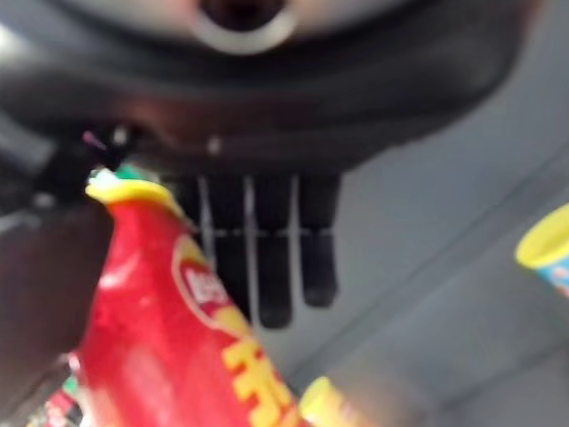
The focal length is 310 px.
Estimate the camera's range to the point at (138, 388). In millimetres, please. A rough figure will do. around 65 millimeters
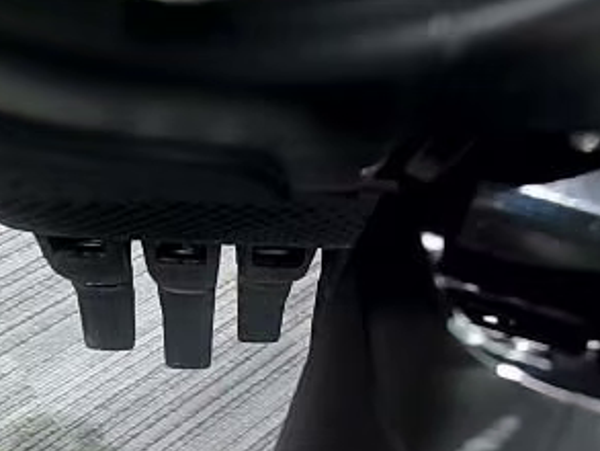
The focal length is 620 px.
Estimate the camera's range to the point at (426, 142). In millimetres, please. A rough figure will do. around 64 millimeters
